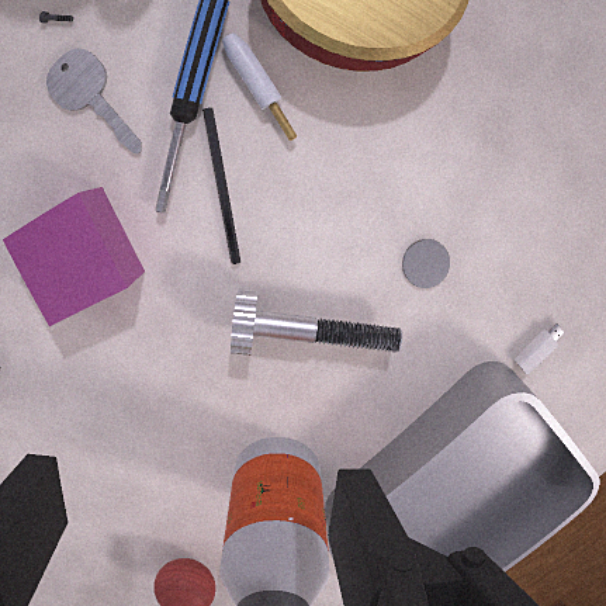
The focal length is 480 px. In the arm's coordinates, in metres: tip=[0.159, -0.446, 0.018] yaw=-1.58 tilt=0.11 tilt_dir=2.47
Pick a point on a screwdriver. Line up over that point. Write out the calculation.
Screwdriver: pixel (191, 82)
Going straight down, the gripper lands at: (231, 348)
Gap right in the image ≈ -0.021 m
Gap up in the image ≈ 0.112 m
Image right, in the arm's axes = (cos(yaw), sin(yaw)) = (cos(-1.58), sin(-1.58)) = (-0.009, -1.000)
Image up, in the arm's axes = (-sin(yaw), cos(yaw)) = (1.000, -0.009)
Move = gap right * image right + gap up * image up = -0.021 * (-0.009, -1.000) + 0.112 * (1.000, -0.009) = (0.112, 0.020) m
Target = tip + move = (0.159, -0.446) + (0.112, 0.020) = (0.271, -0.426) m
Length of the move = sqrt(0.112^2 + 0.020^2) = 0.114 m
Lined up before moving (within 0.02 m)? 0.114 >= 0.02, so no
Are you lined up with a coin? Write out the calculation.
Coin: pixel (426, 263)
Going straight down, the gripper lands at: (231, 348)
Gap right in the image ≈ 0.088 m
Gap up in the image ≈ 0.038 m
Image right, in the arm's axes = (cos(yaw), sin(yaw)) = (cos(-1.58), sin(-1.58)) = (-0.009, -1.000)
Image up, in the arm's axes = (-sin(yaw), cos(yaw)) = (1.000, -0.009)
Move = gap right * image right + gap up * image up = 0.088 * (-0.009, -1.000) + 0.038 * (1.000, -0.009) = (0.037, -0.088) m
Target = tip + move = (0.159, -0.446) + (0.037, -0.088) = (0.196, -0.534) m
Length of the move = sqrt(0.037^2 + (-0.088)^2) = 0.095 m
Lined up (within 0.02 m)? 0.095 >= 0.02, so no
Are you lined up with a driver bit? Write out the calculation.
Driver bit: pixel (221, 184)
Going straight down, the gripper lands at: (231, 348)
Gap right in the image ≈ -0.008 m
Gap up in the image ≈ 0.067 m
Image right, in the arm's axes = (cos(yaw), sin(yaw)) = (cos(-1.58), sin(-1.58)) = (-0.009, -1.000)
Image up, in the arm's axes = (-sin(yaw), cos(yaw)) = (1.000, -0.009)
Move = gap right * image right + gap up * image up = -0.008 * (-0.009, -1.000) + 0.067 * (1.000, -0.009) = (0.067, 0.007) m
Target = tip + move = (0.159, -0.446) + (0.067, 0.007) = (0.226, -0.439) m
Length of the move = sqrt(0.067^2 + 0.007^2) = 0.067 m
Lined up (within 0.02 m)? 0.067 >= 0.02, so no
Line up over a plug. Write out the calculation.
Plug: pixel (256, 79)
Going straight down, the gripper lands at: (231, 348)
Gap right in the image ≈ 0.006 m
Gap up in the image ≈ 0.113 m
Image right, in the arm's axes = (cos(yaw), sin(yaw)) = (cos(-1.58), sin(-1.58)) = (-0.009, -1.000)
Image up, in the arm's axes = (-sin(yaw), cos(yaw)) = (1.000, -0.009)
Move = gap right * image right + gap up * image up = 0.006 * (-0.009, -1.000) + 0.113 * (1.000, -0.009) = (0.113, -0.007) m
Target = tip + move = (0.159, -0.446) + (0.113, -0.007) = (0.272, -0.453) m
Length of the move = sqrt(0.113^2 + (-0.007)^2) = 0.113 m
Lined up before moving (within 0.02 m)? 0.113 >= 0.02, so no
